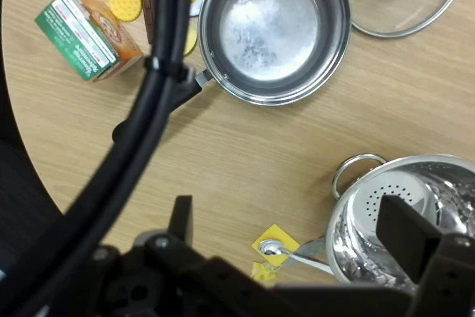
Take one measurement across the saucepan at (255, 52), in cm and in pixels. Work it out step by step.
Actual span ≈ 17.3 cm
Edges: (201, 52), (344, 52)
Span in the image = 344 - 201 = 143 px
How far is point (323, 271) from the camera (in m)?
0.624
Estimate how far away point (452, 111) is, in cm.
51.8
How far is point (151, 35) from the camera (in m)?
0.499
